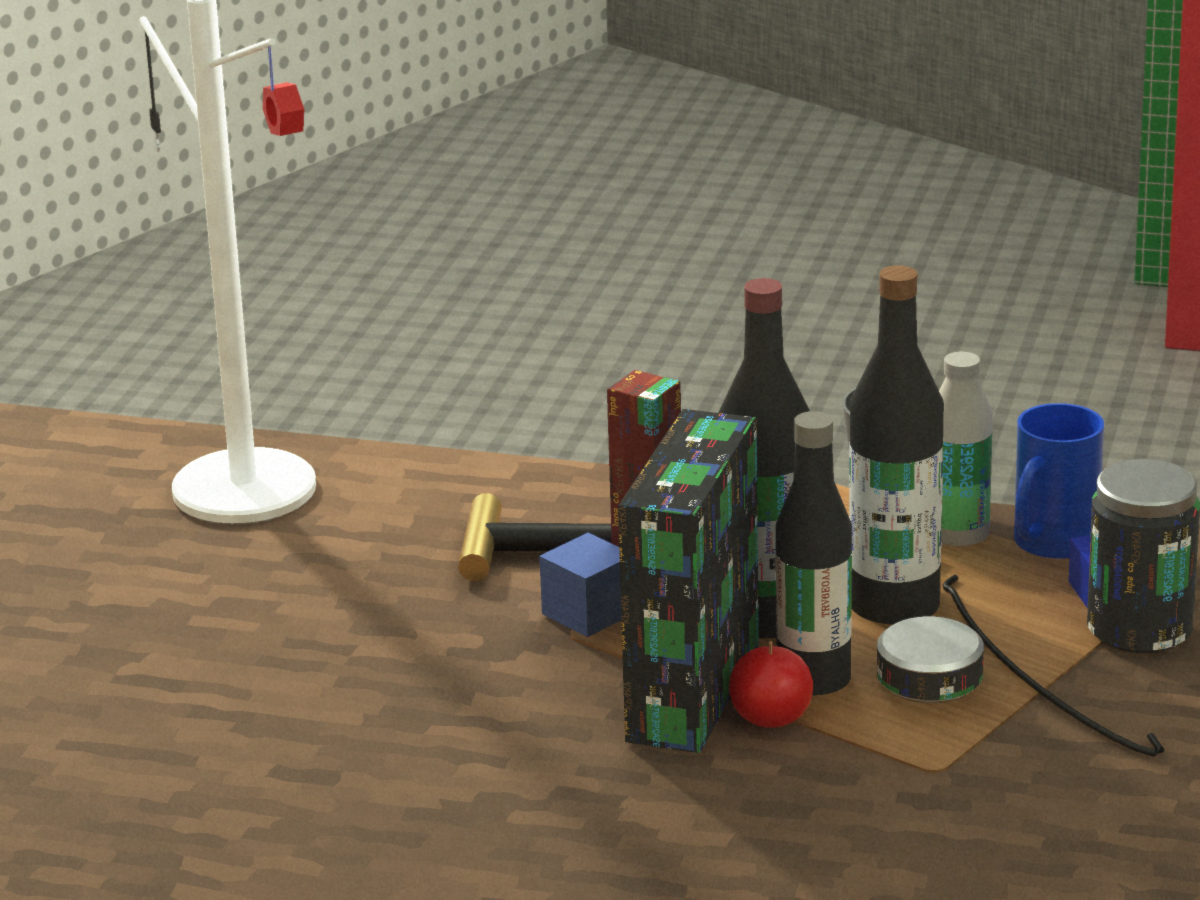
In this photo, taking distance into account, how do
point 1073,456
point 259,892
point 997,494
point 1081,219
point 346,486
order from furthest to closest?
point 1081,219 → point 997,494 → point 346,486 → point 1073,456 → point 259,892

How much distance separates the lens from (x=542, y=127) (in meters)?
6.257

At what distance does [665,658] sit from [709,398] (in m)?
2.654

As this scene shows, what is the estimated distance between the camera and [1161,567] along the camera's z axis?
2.688 meters

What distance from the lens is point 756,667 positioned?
8.592 feet

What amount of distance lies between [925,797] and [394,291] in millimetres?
3164

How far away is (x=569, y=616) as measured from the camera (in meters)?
2.788

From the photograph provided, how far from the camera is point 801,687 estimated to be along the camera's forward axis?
8.593 feet

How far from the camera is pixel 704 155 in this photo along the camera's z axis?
6.112m

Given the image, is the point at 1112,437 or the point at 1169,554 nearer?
the point at 1169,554

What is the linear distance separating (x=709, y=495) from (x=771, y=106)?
3.835 m

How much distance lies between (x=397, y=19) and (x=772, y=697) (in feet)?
12.275

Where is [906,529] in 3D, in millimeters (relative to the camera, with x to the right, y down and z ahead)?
(250, 65, 2743)

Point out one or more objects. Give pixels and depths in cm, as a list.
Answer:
- bottle (965,452): 285.8 cm
- mug (1056,476): 283.9 cm

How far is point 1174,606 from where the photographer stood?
8.891ft

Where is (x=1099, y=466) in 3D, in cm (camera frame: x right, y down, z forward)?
(42.4, 1.4, 285.5)

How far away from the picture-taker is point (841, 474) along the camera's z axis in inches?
196.31
